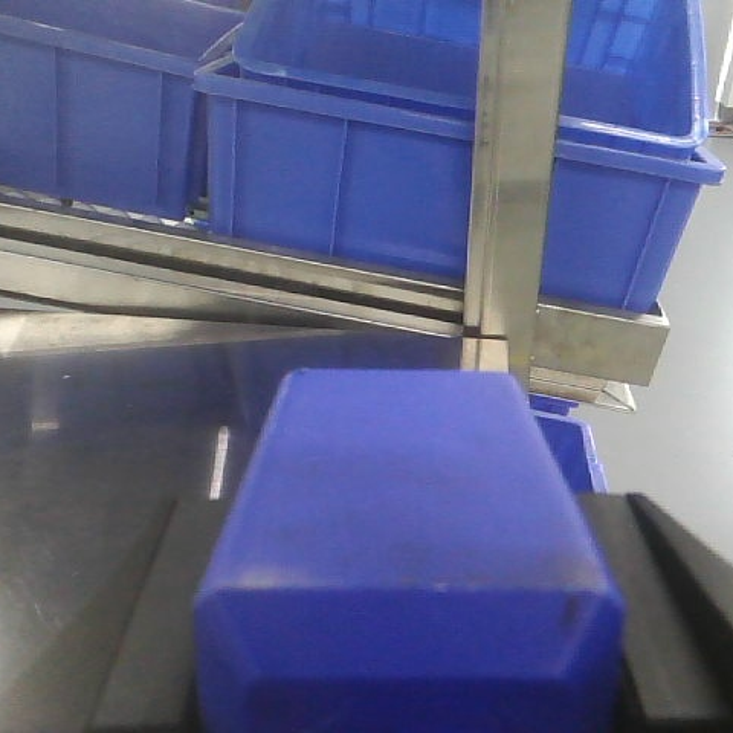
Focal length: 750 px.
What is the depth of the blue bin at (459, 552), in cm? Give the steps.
Real span ≈ 3.9 cm
Edges: (214, 552), (597, 552)
Span in pixels = 597 − 214 = 383 px
Depth = focal length × real span ÷ span in pixels = 750 × 3.9 ÷ 383 = 7.6 cm
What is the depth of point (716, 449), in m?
1.812
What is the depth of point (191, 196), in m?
0.796
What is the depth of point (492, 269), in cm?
64.8
